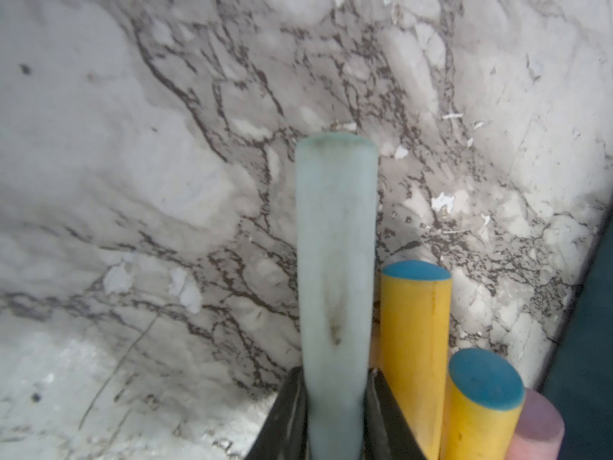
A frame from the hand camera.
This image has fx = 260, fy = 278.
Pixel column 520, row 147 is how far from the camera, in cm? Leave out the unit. 11.8
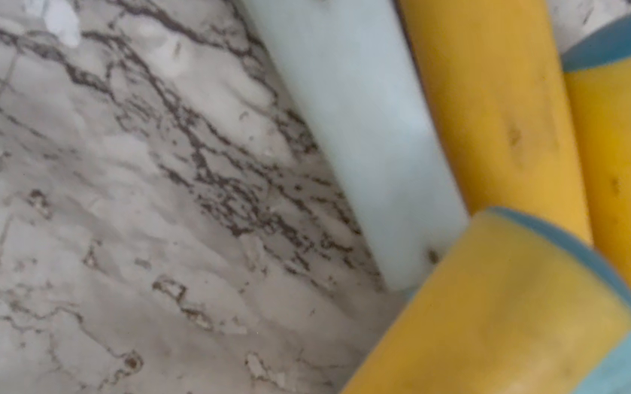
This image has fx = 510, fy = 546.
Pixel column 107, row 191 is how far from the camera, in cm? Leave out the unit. 9.9
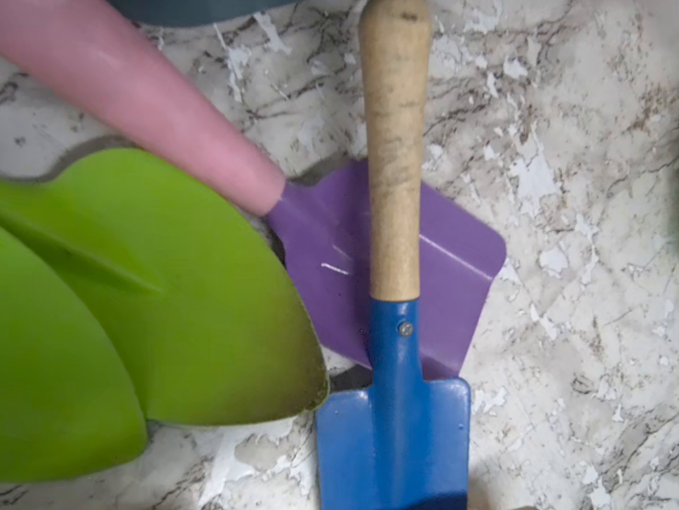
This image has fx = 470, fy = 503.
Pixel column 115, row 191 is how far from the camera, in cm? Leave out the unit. 14.6
